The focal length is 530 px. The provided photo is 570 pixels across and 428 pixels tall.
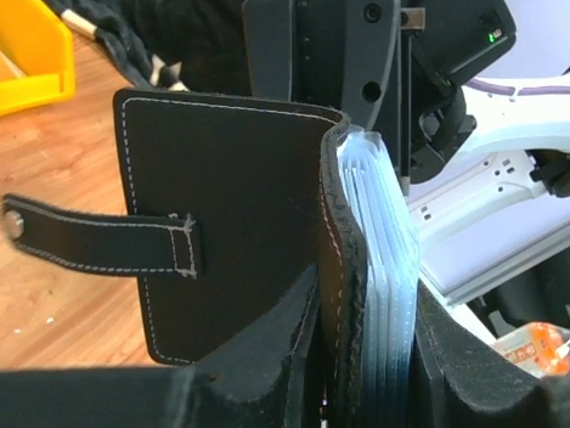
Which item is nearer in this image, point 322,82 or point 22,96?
point 322,82

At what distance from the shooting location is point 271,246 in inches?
7.09

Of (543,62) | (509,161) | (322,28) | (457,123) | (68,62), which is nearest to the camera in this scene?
(322,28)

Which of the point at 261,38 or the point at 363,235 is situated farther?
the point at 261,38

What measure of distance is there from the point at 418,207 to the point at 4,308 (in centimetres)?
40.1

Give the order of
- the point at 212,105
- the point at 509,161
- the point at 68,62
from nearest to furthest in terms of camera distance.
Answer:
1. the point at 212,105
2. the point at 509,161
3. the point at 68,62

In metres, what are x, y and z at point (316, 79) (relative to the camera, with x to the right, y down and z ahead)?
(0.014, -0.057, 0.222)

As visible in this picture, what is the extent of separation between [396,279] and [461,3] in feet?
0.784

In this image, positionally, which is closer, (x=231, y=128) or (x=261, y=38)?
(x=231, y=128)

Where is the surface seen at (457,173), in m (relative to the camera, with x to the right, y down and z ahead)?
(0.192, -0.045, 0.561)

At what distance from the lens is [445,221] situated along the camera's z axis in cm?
56.5

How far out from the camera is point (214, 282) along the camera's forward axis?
7.56 inches

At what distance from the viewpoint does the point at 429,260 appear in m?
0.965

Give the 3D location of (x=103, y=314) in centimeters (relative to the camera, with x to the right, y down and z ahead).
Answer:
(-16.2, 9.1, 51.1)

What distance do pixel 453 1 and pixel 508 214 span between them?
0.668m

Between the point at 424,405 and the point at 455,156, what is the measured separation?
1.094ft

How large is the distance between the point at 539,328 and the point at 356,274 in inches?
34.55

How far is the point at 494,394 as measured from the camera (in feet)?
0.204

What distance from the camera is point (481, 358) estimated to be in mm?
81

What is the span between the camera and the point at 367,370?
92 mm

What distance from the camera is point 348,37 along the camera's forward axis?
21.4cm

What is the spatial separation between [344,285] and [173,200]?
4.14 inches

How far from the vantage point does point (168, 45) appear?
71.4 centimetres
